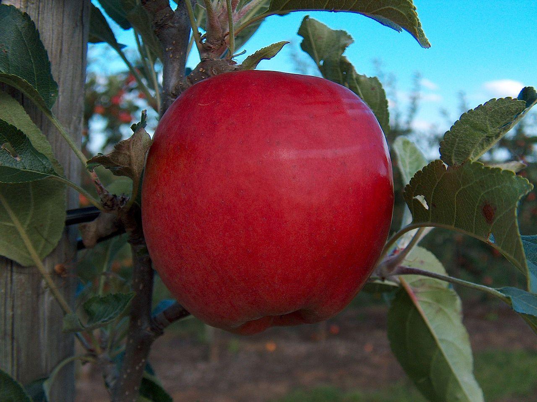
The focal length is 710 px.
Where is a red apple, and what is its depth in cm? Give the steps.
Pixel: (266, 200)
Endpoints: (228, 329), (303, 75)
Apparent size = sqrt((303 - 228)**2 + (329 - 75)**2) = 265 px
Physical size ~ 8.0 cm
Distance from the camera = focal length * physical size / apparent size = 710 * 8.0 / 265 = 21.4 cm
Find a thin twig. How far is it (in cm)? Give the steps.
Pixel: (449, 279)
Endpoints: (397, 267), (508, 298)
Apparent size = sqrt((508 - 397)**2 + (298 - 267)**2) = 115 px
Physical size ~ 4.0 cm
Distance from the camera = focal length * physical size / apparent size = 710 * 4.0 / 115 = 24.7 cm
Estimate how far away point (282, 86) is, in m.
0.221
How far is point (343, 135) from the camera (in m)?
0.218
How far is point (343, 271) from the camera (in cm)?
22.4
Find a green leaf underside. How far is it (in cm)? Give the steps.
Pixel: (471, 203)
Endpoints: (412, 178), (517, 223)
Apparent size = sqrt((517 - 412)**2 + (223 - 178)**2) = 114 px
Physical size ~ 3.4 cm
Distance from the camera = focal length * physical size / apparent size = 710 * 3.4 / 114 = 21.2 cm
